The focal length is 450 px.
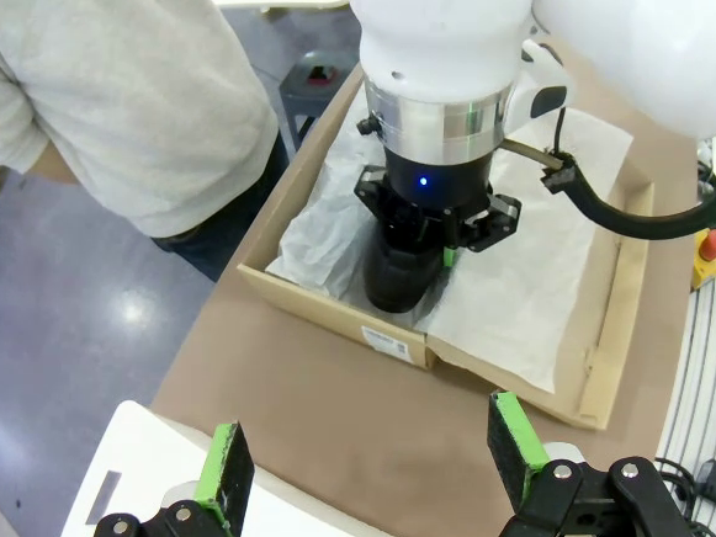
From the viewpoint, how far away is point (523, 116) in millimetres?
241

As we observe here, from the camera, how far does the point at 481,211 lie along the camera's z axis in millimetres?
325

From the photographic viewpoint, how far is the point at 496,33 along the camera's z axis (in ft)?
0.59

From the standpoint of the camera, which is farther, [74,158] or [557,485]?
[74,158]

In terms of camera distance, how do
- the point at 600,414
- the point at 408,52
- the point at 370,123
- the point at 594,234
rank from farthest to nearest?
the point at 594,234 > the point at 600,414 > the point at 370,123 > the point at 408,52

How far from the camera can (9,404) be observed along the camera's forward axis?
5.581ft

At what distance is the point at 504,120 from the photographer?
0.23 metres

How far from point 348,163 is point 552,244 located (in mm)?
245

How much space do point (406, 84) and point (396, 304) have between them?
0.819 feet

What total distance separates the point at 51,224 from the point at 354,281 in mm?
2419

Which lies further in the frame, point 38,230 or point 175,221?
point 38,230

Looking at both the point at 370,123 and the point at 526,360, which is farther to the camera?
the point at 526,360

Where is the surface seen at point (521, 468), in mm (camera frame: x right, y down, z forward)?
(42, 51, 102)

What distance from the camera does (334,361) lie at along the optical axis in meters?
0.52

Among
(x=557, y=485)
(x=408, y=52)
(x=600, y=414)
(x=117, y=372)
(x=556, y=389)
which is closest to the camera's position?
(x=557, y=485)

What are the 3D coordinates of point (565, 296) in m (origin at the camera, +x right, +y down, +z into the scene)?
(0.227, 0.030, 0.455)

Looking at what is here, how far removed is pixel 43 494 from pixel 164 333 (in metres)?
1.01

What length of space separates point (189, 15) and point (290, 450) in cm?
58.9

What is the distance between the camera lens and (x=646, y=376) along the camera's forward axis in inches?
17.43

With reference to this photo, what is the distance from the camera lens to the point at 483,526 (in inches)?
16.24

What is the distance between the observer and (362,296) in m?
0.46

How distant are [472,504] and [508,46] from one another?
434 millimetres

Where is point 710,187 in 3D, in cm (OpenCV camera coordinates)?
(63.1, -14.7, 61.6)
